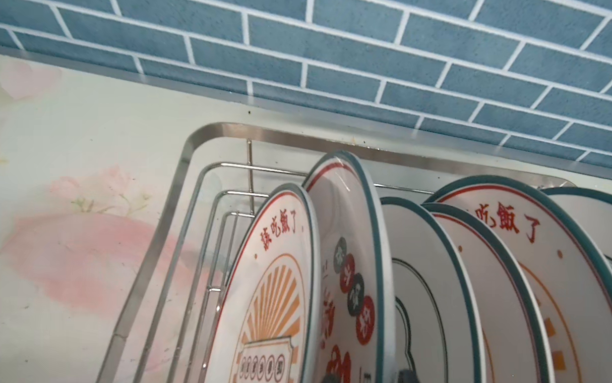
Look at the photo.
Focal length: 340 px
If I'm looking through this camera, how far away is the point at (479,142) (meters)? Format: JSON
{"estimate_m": 0.440}
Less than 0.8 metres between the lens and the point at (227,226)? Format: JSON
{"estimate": true}
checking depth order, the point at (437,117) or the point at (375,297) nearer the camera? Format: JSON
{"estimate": "point at (375,297)"}
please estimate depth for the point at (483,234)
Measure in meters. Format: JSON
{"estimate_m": 0.160}
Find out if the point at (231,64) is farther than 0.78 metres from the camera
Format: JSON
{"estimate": false}
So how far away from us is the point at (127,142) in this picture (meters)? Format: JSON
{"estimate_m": 0.374}
